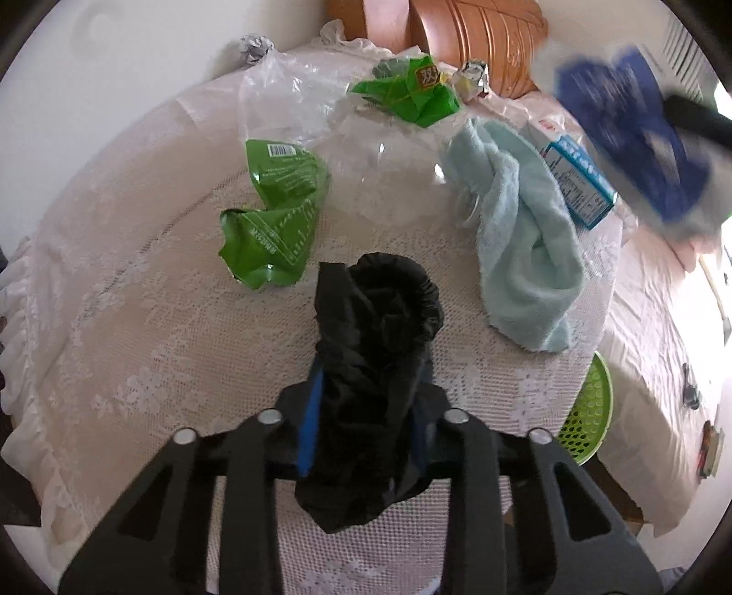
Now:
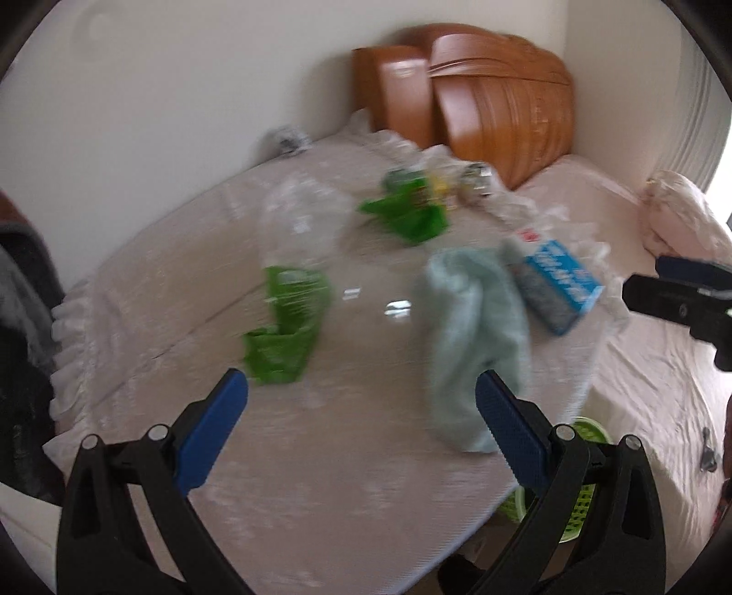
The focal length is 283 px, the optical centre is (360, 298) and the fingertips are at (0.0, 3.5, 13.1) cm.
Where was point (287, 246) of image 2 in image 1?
[270, 123]
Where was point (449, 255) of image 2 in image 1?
[480, 124]
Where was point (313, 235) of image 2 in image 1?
[302, 110]
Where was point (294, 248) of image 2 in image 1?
[279, 125]
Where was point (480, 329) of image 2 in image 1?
[522, 205]
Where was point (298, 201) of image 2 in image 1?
[283, 73]
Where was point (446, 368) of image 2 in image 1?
[501, 245]
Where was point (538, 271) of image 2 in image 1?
[564, 157]
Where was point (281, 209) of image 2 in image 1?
[262, 84]
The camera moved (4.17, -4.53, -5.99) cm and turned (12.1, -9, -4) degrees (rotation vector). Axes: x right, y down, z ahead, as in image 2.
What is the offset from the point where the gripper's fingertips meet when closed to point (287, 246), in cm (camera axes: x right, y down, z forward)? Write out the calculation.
Match in image 1: (270, 123)
Lens distortion: too large to triangulate
Depth by eye ~ 26.0 cm
Right of the camera ~ -7.0 cm
Down from the camera ~ -4.9 cm
From the fingertips = (right, down, depth) - fingertips = (-7.0, -4.9, 26.0) - (0.0, 3.5, 13.1) = (-7.0, -8.4, 12.9) cm
Between the fingers? no
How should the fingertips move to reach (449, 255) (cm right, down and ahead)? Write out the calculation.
Match in image 1: (480, 124)
Lens distortion: too large to triangulate
Depth by eye ~ 22.4 cm
Right of the camera ~ 7.4 cm
Down from the camera ~ -3.6 cm
From the fingertips = (right, down, depth) - fingertips = (7.4, -3.6, 22.4) - (0.0, 3.5, 13.1) = (7.4, -7.1, 9.3) cm
Between the fingers? no
